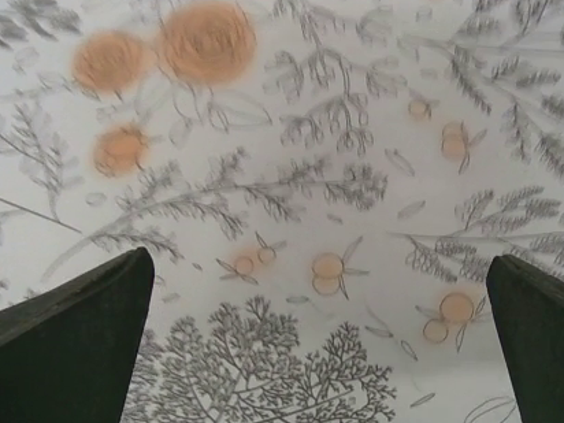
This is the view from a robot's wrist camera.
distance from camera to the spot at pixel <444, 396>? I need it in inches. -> Around 7.1 inches.
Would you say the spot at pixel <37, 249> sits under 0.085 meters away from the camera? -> No
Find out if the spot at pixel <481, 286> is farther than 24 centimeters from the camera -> No
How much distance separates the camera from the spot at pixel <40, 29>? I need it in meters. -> Somewhere near 0.231 meters.
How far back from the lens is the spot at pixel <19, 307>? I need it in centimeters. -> Estimated at 10.6 centimeters.
